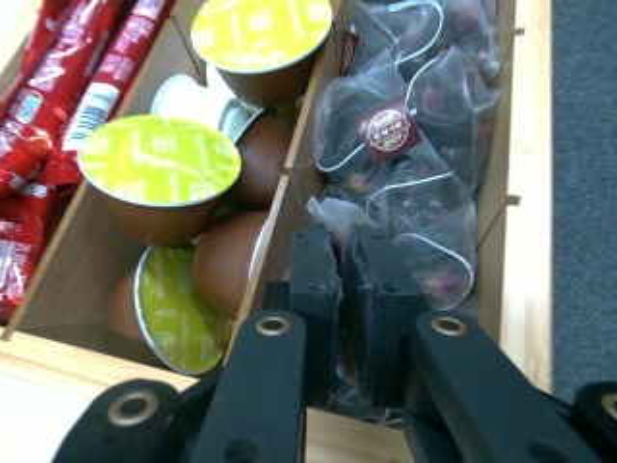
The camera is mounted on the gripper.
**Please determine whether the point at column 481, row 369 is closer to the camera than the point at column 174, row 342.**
yes

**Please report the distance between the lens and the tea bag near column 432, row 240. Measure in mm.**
approx. 146 mm

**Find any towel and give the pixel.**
towel not visible

